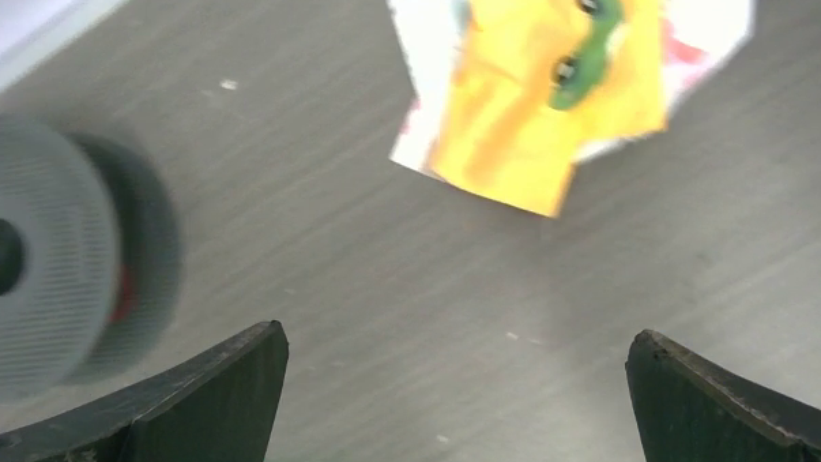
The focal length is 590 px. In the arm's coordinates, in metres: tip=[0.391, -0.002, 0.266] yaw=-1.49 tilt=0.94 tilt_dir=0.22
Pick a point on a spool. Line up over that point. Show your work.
Spool: at (37, 236)
Going straight down, the gripper lands at: (531, 317)
Gap right in the image ≈ -0.326 m
Gap up in the image ≈ 0.055 m
Image right, in the arm's axes = (cos(yaw), sin(yaw)) = (cos(-1.49), sin(-1.49)) = (0.081, -0.997)
Image up, in the arm's axes = (-sin(yaw), cos(yaw)) = (0.997, 0.081)
Move = gap right × image right + gap up × image up = -0.326 × (0.081, -0.997) + 0.055 × (0.997, 0.081) = (0.028, 0.329) m
Goal = tip + move = (0.391, -0.002) + (0.028, 0.329) = (0.419, 0.327) m
Length of the move = √(0.028² + 0.329²) = 0.330 m
Lined up already (within 0.02 m)? 0.330 ≥ 0.02, so no
